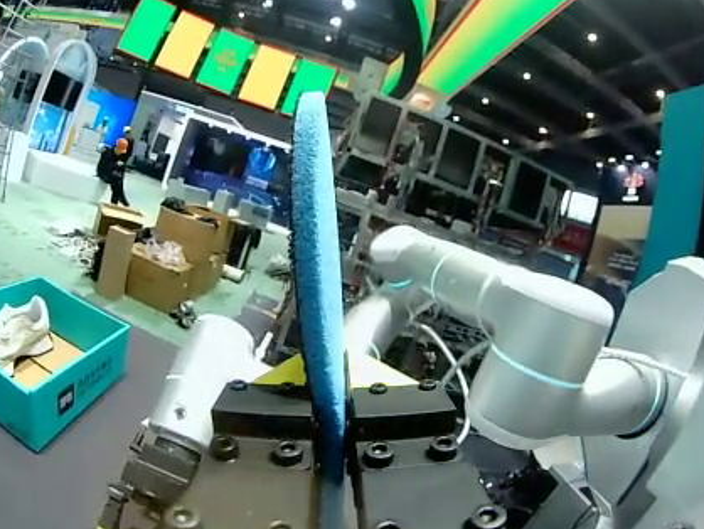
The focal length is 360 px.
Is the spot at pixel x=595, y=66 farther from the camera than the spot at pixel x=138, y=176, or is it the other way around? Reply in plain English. Looks like the spot at pixel x=138, y=176.
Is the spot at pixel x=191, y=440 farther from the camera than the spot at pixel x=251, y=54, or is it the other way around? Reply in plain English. Looks like the spot at pixel x=251, y=54.
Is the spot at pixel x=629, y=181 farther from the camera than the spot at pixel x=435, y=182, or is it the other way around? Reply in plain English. Looks like the spot at pixel x=629, y=181.
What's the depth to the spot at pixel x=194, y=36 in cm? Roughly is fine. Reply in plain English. The depth is 545 centimeters.
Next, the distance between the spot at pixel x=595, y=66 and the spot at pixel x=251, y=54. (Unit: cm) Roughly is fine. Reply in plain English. Around 642 centimeters, point to point.
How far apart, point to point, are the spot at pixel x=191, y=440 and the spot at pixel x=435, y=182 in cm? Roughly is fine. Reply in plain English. It comes to 219 centimeters.
